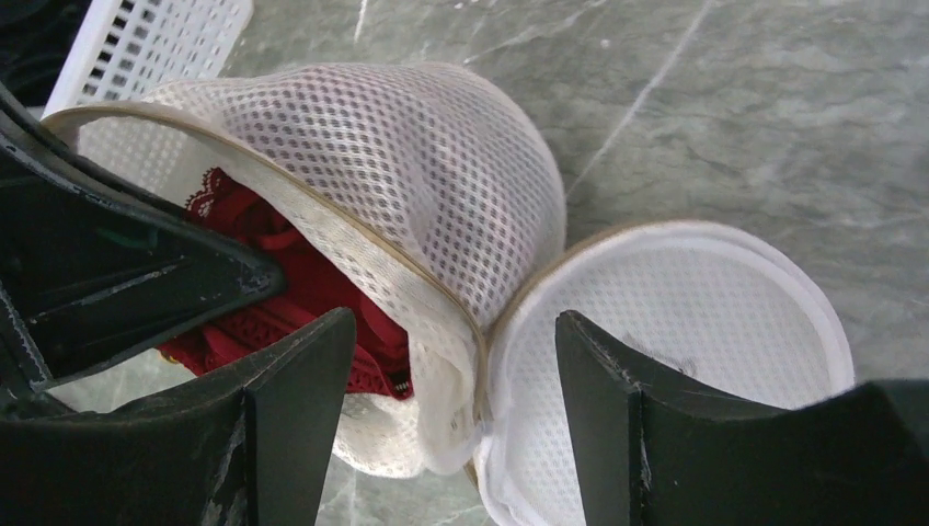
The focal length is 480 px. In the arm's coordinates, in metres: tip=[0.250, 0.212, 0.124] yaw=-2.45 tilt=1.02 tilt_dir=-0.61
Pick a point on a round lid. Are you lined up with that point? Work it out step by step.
Round lid: at (685, 285)
Going straight down, the gripper lands at: (500, 317)
Gap right in the picture ≈ 0.068 m
Gap up in the picture ≈ 0.013 m
Picture right, in the arm's axes = (cos(yaw), sin(yaw)) = (cos(-2.45), sin(-2.45)) = (-0.770, -0.638)
Picture up, in the arm's axes = (-sin(yaw), cos(yaw)) = (0.638, -0.770)
Move = gap right × picture right + gap up × picture up = 0.068 × (-0.770, -0.638) + 0.013 × (0.638, -0.770) = (-0.044, -0.053) m
Target = tip + move = (0.250, 0.212) + (-0.044, -0.053) = (0.206, 0.159) m
Distance to move = √((-0.044)² + (-0.053)²) = 0.069 m
Lined up (within 0.02 m)? 0.069 ≥ 0.02, so no
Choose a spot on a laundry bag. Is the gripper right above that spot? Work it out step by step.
Laundry bag: at (388, 156)
Going straight down, the gripper lands at: (500, 317)
Gap right in the picture ≈ -0.027 m
Gap up in the picture ≈ 0.057 m
Picture right, in the arm's axes = (cos(yaw), sin(yaw)) = (cos(-2.45), sin(-2.45)) = (-0.770, -0.638)
Picture up, in the arm's axes = (-sin(yaw), cos(yaw)) = (0.638, -0.770)
Move = gap right × picture right + gap up × picture up = -0.027 × (-0.770, -0.638) + 0.057 × (0.638, -0.770) = (0.057, -0.027) m
Target = tip + move = (0.250, 0.212) + (0.057, -0.027) = (0.307, 0.185) m
Distance to move = √(0.057² + (-0.027)²) = 0.063 m
Lined up (within 0.02 m)? 0.063 ≥ 0.02, so no
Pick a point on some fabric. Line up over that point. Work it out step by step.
Fabric: at (227, 207)
Going straight down, the gripper lands at: (500, 317)
Gap right in the picture ≈ -0.086 m
Gap up in the picture ≈ 0.040 m
Picture right, in the arm's axes = (cos(yaw), sin(yaw)) = (cos(-2.45), sin(-2.45)) = (-0.770, -0.638)
Picture up, in the arm's axes = (-sin(yaw), cos(yaw)) = (0.638, -0.770)
Move = gap right × picture right + gap up × picture up = -0.086 × (-0.770, -0.638) + 0.040 × (0.638, -0.770) = (0.092, 0.024) m
Target = tip + move = (0.250, 0.212) + (0.092, 0.024) = (0.342, 0.236) m
Distance to move = √(0.092² + 0.024²) = 0.095 m
Lined up to begin with (within 0.02 m)? 0.095 ≥ 0.02, so no
